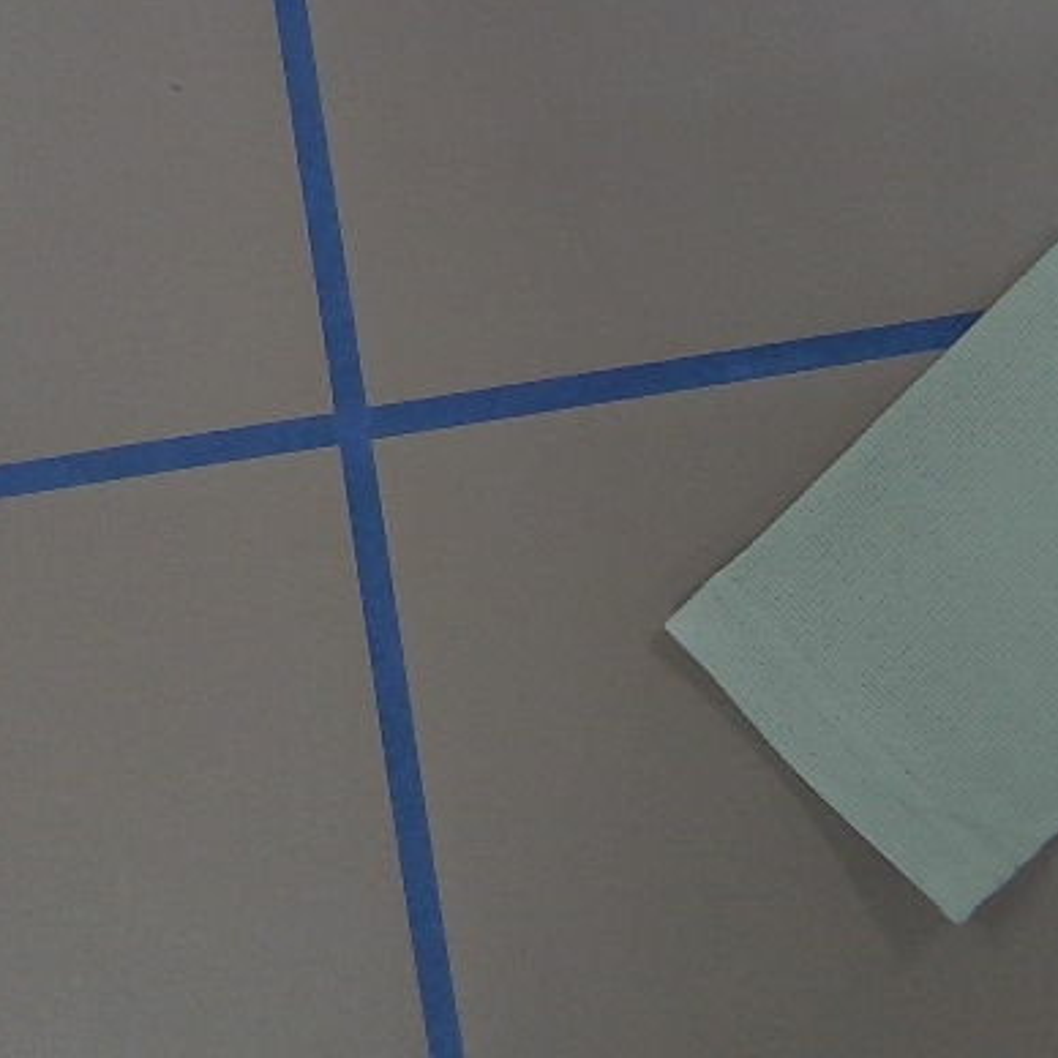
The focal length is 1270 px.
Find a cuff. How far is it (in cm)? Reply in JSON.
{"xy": [860, 762], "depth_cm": 37.3}
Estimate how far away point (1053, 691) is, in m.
0.374
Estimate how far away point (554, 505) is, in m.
0.382
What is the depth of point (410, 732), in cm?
37.8
